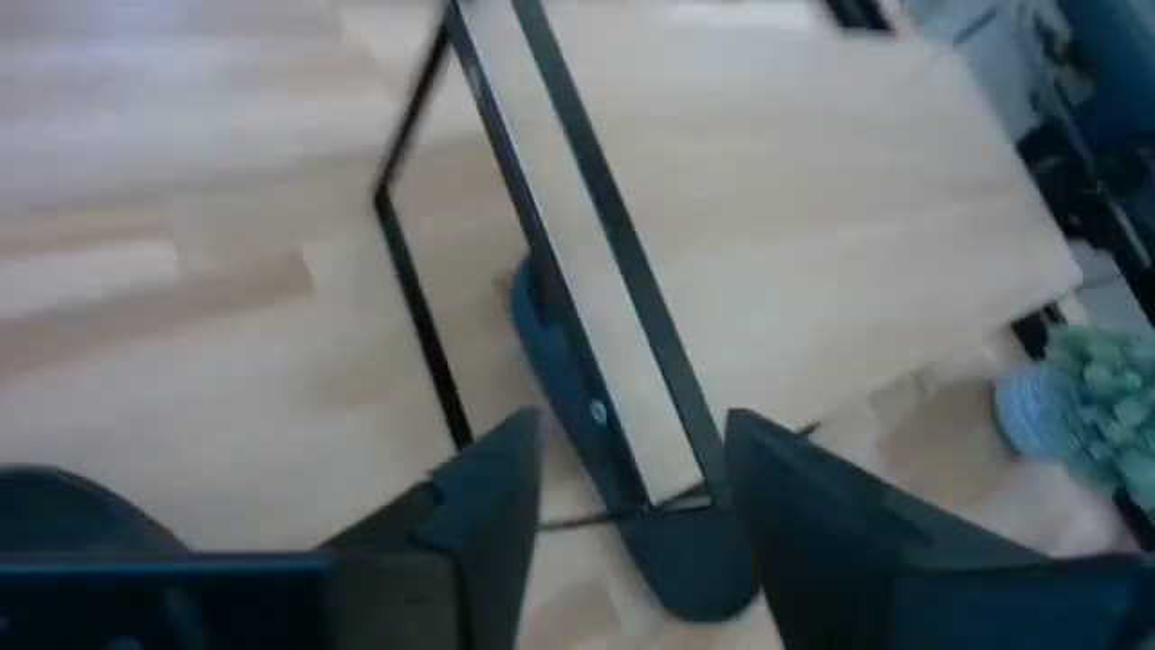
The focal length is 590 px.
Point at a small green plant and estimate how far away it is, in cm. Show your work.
Location: (1105, 358)
Endpoints: (1100, 329), (1100, 488)
Size in the image = 488 - 329 = 159 px
Actual size: about 13.2 cm
Depth = focal length * actual size / size in the image = 590 * 13.2 / 159 = 49.0 cm
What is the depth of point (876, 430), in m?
0.466
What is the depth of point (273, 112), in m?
0.322
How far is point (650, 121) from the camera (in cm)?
23.7
